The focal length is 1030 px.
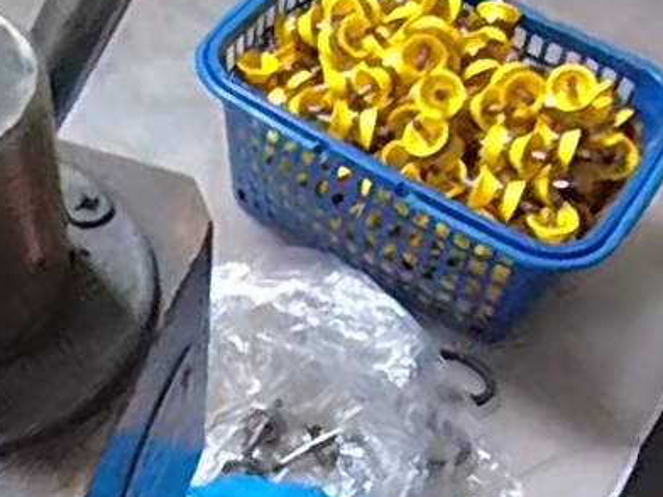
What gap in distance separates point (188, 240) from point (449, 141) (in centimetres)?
40.8

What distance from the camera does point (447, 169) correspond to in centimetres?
55.3

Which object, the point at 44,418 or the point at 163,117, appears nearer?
the point at 44,418

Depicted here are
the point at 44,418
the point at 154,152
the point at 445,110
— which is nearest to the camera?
the point at 44,418

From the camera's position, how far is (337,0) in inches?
24.20

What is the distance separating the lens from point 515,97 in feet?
1.815

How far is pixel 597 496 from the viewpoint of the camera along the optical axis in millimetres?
551

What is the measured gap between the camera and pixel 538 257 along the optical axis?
0.501 metres

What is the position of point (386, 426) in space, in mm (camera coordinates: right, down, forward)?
(26, 84, 486)

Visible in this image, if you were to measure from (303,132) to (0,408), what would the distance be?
15.78 inches

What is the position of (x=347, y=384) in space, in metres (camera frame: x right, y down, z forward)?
(0.007, 0.064, 0.490)

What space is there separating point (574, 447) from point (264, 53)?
27.8 cm

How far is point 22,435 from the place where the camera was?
134mm

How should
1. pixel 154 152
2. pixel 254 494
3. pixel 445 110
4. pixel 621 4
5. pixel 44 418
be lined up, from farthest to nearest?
pixel 621 4
pixel 154 152
pixel 445 110
pixel 254 494
pixel 44 418

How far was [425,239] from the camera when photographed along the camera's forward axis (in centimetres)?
54.8

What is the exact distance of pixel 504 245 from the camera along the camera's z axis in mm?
504

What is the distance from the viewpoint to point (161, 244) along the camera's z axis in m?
0.160

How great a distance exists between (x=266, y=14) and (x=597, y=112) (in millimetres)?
197

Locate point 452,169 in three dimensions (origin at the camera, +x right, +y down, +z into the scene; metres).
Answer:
(0.064, -0.042, 0.554)

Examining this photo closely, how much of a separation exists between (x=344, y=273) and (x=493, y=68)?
156 mm

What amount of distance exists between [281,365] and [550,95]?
20.4 cm

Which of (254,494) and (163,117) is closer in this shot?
(254,494)

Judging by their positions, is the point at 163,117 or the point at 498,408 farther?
the point at 163,117
